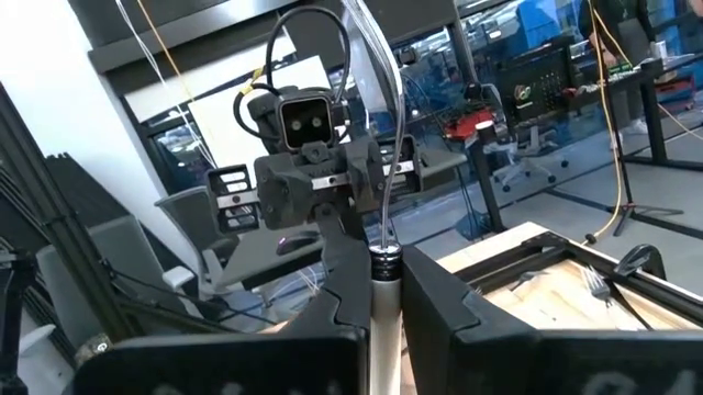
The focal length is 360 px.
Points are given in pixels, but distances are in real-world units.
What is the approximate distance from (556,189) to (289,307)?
2428mm

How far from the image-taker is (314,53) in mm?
3155

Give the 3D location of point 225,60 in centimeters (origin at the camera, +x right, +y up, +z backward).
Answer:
(-119.6, 122.9, -318.9)

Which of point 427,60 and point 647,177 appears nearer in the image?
point 647,177

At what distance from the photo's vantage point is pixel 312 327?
5.9 centimetres

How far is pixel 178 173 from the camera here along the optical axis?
3.394 meters

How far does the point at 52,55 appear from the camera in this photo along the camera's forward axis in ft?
9.258

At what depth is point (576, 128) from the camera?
350.7cm

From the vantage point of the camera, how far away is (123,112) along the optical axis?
123.93 inches

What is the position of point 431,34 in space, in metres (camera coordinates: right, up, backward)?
(0.711, 1.587, -3.456)

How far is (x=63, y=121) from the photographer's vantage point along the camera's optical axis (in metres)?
2.870

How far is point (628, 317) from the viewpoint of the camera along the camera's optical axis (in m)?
0.453

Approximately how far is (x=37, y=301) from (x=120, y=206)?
3.004ft

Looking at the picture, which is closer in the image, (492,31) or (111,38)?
(111,38)

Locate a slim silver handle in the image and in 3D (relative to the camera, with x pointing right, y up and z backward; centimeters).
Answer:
(382,288), at (0.7, -2.5, -9.8)

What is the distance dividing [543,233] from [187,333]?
66.9 cm

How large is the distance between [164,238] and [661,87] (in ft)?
16.188

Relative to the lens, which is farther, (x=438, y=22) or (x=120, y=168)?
(x=438, y=22)
